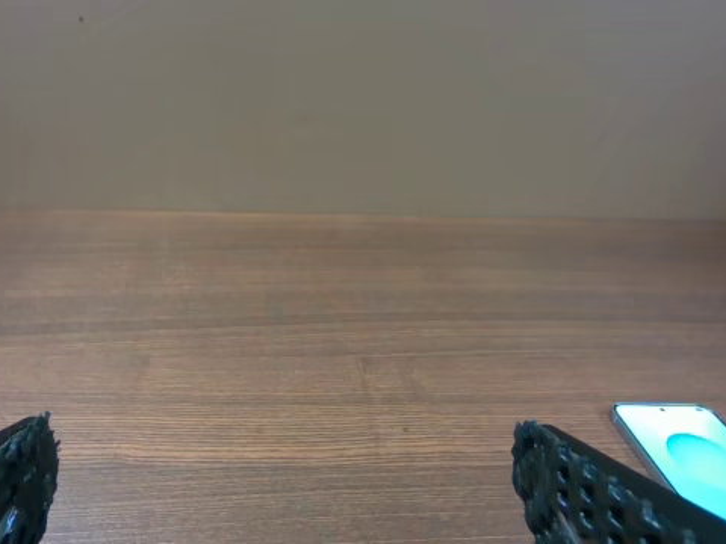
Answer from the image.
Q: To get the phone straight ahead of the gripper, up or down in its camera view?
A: Go down.
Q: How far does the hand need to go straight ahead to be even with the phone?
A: Close to 155 millimetres.
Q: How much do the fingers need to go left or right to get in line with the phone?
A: Roughly 251 millimetres to the right for the phone.
